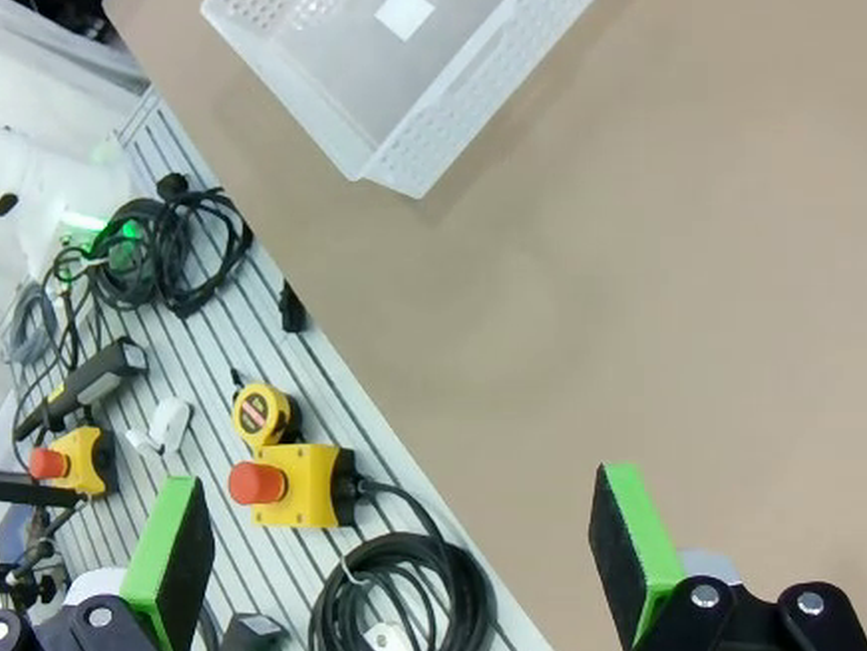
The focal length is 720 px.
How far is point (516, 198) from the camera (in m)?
0.458
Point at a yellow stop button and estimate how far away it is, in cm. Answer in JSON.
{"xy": [281, 478], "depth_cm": 60.5}
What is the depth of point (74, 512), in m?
0.865
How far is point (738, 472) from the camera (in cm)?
34.0
